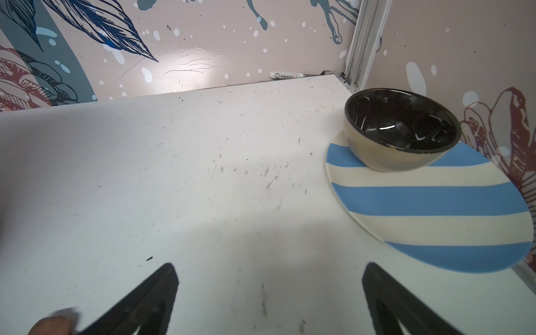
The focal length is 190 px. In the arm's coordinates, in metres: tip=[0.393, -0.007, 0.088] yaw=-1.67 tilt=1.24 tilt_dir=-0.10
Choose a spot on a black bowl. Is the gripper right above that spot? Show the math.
Black bowl: at (402, 124)
Going straight down, the gripper lands at: (268, 306)
Gap right in the picture ≈ 0.162 m
Gap up in the picture ≈ 0.166 m
Picture right, in the arm's axes = (cos(yaw), sin(yaw)) = (cos(-1.67), sin(-1.67)) = (-0.099, -0.995)
Picture up, in the arm's axes = (-sin(yaw), cos(yaw)) = (0.995, -0.099)
Move = gap right · picture right + gap up · picture up = 0.162 · (-0.099, -0.995) + 0.166 · (0.995, -0.099) = (0.149, -0.178) m
Target = tip + move = (0.393, -0.007) + (0.149, -0.178) = (0.542, -0.185) m
Length of the move = √(0.149² + (-0.178)²) = 0.232 m
Lined up (within 0.02 m)? 0.232 ≥ 0.02, so no
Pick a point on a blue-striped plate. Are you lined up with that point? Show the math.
Blue-striped plate: at (434, 203)
Going straight down, the gripper lands at: (268, 306)
Gap right in the picture ≈ 0.177 m
Gap up in the picture ≈ 0.086 m
Picture right, in the arm's axes = (cos(yaw), sin(yaw)) = (cos(-1.67), sin(-1.67)) = (-0.099, -0.995)
Picture up, in the arm's axes = (-sin(yaw), cos(yaw)) = (0.995, -0.099)
Move = gap right · picture right + gap up · picture up = 0.177 · (-0.099, -0.995) + 0.086 · (0.995, -0.099) = (0.068, -0.185) m
Target = tip + move = (0.393, -0.007) + (0.068, -0.185) = (0.461, -0.192) m
Length of the move = √(0.068² + (-0.185)²) = 0.197 m
Lined up (within 0.02 m)? 0.197 ≥ 0.02, so no
